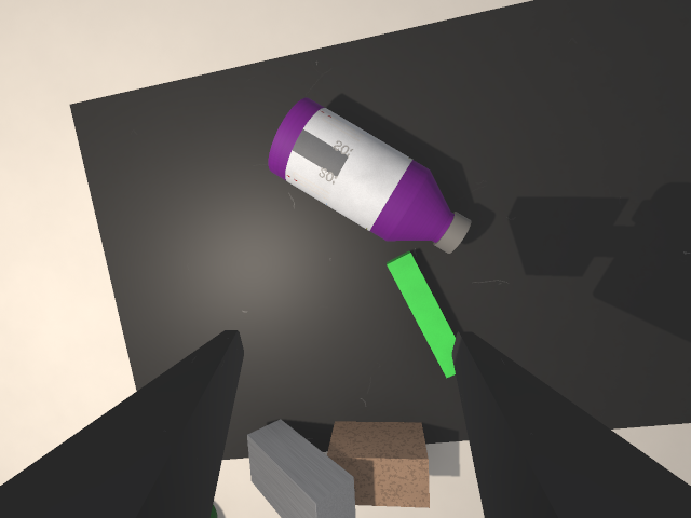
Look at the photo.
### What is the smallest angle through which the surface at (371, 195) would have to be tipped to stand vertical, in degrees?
75

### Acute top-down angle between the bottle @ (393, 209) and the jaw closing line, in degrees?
31

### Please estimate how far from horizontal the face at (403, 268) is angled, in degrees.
0

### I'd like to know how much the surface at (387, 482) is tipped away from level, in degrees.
0

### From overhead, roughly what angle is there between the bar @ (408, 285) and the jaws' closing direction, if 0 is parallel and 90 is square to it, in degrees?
62

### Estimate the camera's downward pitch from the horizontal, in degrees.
81

